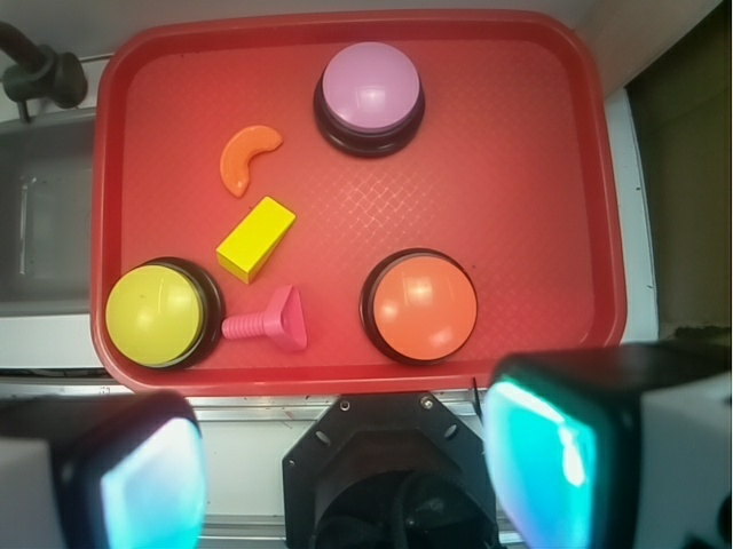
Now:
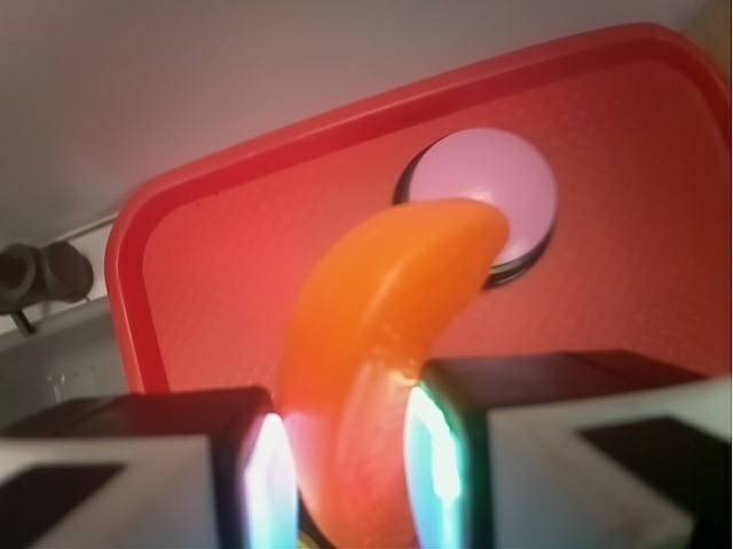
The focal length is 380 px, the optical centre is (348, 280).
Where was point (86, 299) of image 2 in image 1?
[76, 107]
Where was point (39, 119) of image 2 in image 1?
out of view
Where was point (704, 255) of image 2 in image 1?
[522, 180]
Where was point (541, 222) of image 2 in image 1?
[400, 109]
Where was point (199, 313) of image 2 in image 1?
[160, 130]
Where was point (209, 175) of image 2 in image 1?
[196, 35]
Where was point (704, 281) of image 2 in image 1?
[516, 197]
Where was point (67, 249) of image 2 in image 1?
[75, 62]
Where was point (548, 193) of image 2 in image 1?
[410, 93]
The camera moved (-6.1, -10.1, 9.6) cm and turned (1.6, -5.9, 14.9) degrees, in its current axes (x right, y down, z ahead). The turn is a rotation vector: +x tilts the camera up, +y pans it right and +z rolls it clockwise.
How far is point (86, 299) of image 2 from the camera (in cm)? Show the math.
In image 1: (76, 107)
Lens distortion: too large to triangulate
Depth ≈ 26.6 cm
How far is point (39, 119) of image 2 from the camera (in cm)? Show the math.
In image 1: out of view, so can't triangulate
Depth ≈ 17.5 cm
